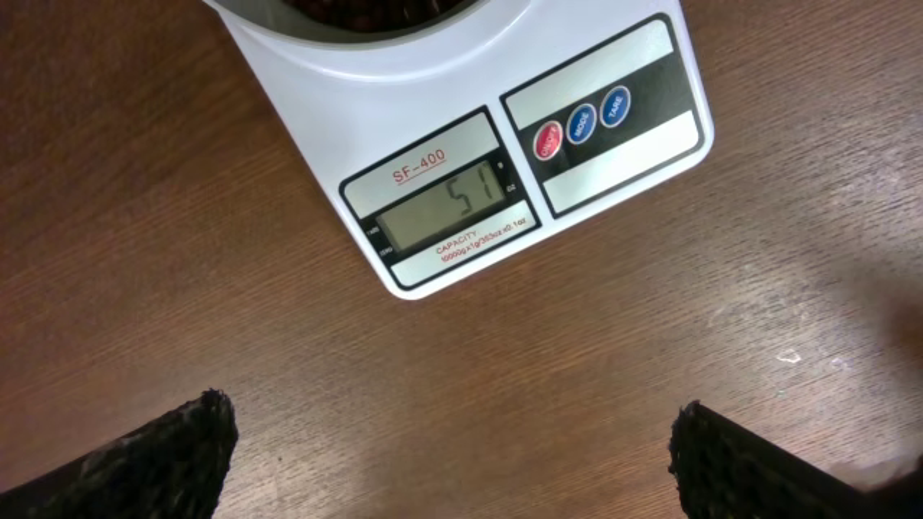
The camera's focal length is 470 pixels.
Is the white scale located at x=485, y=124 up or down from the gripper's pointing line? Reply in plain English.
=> In the end effector's frame, the vertical direction toward the white scale located at x=485, y=124 is up.
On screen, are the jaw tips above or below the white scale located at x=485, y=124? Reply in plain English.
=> In the picture, the jaw tips are below the white scale located at x=485, y=124.
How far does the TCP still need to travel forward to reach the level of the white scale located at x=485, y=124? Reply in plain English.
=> The approach depth from the fingertips to the white scale located at x=485, y=124 is about 0.118 meters.
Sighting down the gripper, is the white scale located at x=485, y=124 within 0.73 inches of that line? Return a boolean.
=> false
